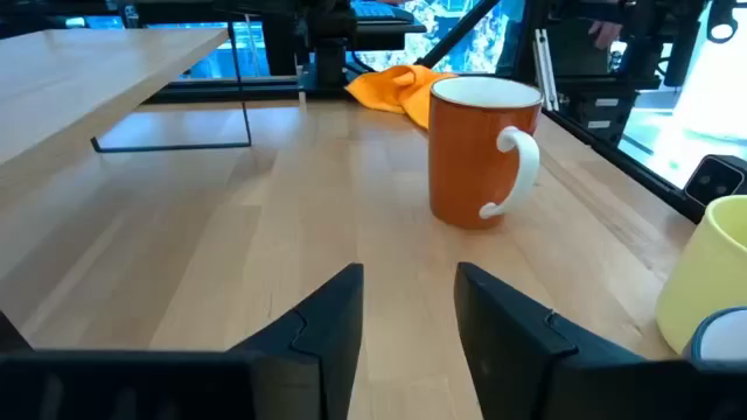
If you want to line up with the yellow-green mug near (x=706, y=284), is it a left or a right move?

Right.

Q: in the gripper's own frame, how should the end effector translate to align with the handle near (x=511, y=138) in m?

Right: 0.089 meters / up: 0.013 meters.

From the tips of the fingers, how far forward along the approach axis is the handle near (x=511, y=138) in m?

0.185 meters.

Is the yellow-green mug near (x=706, y=284) higher or lower than the gripper's aim point in the wrist camera, and by what distance in m?

Down: 0.051 meters.

Suppose you drive the end effector forward by 0.03 meters. Would you still come up short of the yellow-green mug near (x=706, y=284)? Reply YES or NO.

YES.

